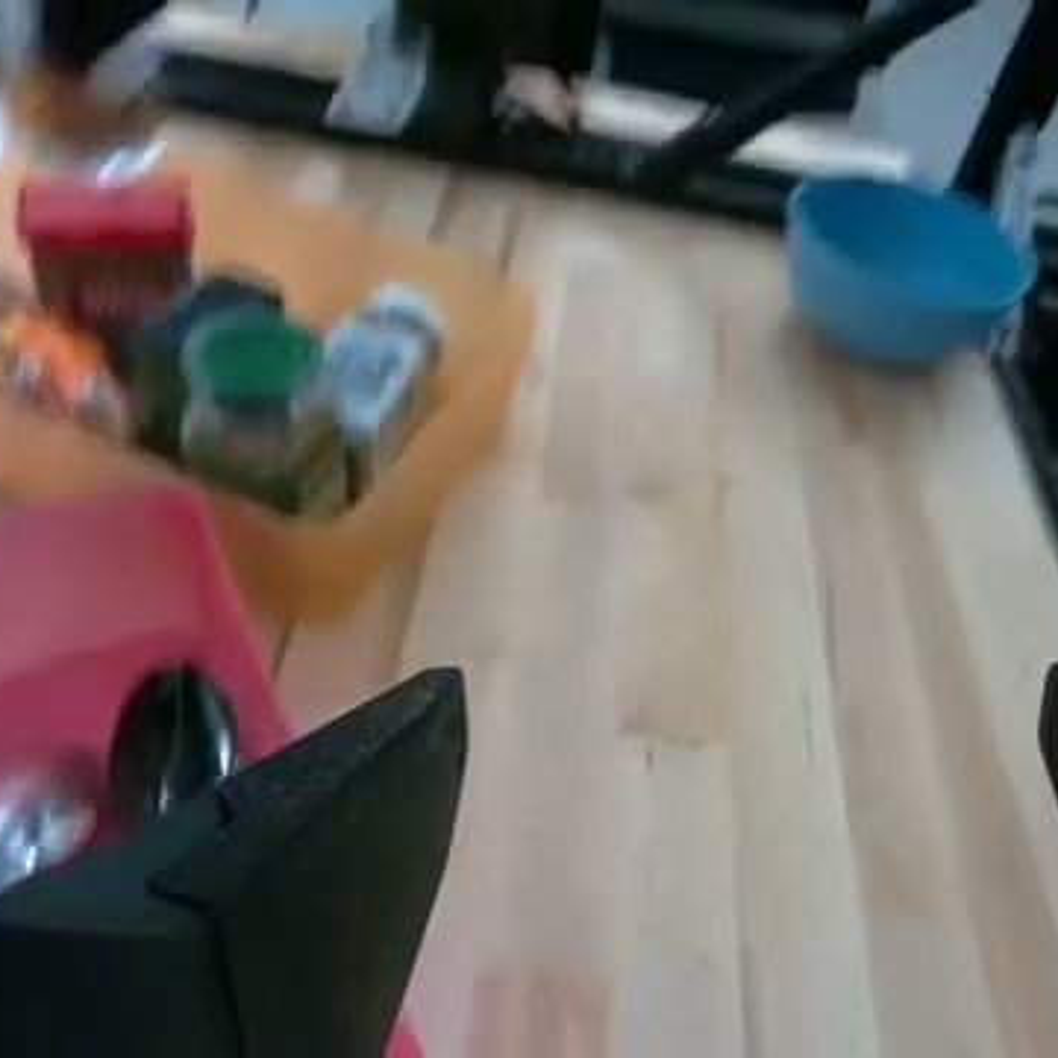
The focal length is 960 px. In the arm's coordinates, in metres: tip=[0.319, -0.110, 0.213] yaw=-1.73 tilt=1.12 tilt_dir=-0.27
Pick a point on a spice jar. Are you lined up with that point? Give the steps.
Spice jar: at (260, 439)
Spot straight below the gripper: below the picture
Offset right in the picture ≈ -0.120 m
Offset up in the picture ≈ 0.186 m
Picture right, in the arm's axes = (cos(yaw), sin(yaw)) = (cos(-1.73), sin(-1.73)) = (-0.159, -0.987)
Picture up, in the arm's axes = (-sin(yaw), cos(yaw)) = (0.987, -0.159)
Move = offset right × picture right + offset up × picture up = -0.120 × (-0.159, -0.987) + 0.186 × (0.987, -0.159) = (0.203, 0.089) m
Target = tip + move = (0.319, -0.110) + (0.203, 0.089) = (0.522, -0.021) m
Distance to move = √(0.203² + 0.089²) = 0.222 m
Lined up (within 0.02 m)? 0.222 ≥ 0.02, so no
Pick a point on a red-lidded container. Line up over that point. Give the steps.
Red-lidded container: at (104, 230)
Spot straight below the gripper: below the picture
Offset right in the picture ≈ -0.208 m
Offset up in the picture ≈ 0.284 m
Picture right, in the arm's axes = (cos(yaw), sin(yaw)) = (cos(-1.73), sin(-1.73)) = (-0.159, -0.987)
Picture up, in the arm's axes = (-sin(yaw), cos(yaw)) = (0.987, -0.159)
Move = offset right × picture right + offset up × picture up = -0.208 × (-0.159, -0.987) + 0.284 × (0.987, -0.159) = (0.313, 0.160) m
Target = tip + move = (0.319, -0.110) + (0.313, 0.160) = (0.632, 0.050) m
Distance to move = √(0.313² + 0.160²) = 0.352 m
Lined up already (within 0.02 m)? 0.352 ≥ 0.02, so no
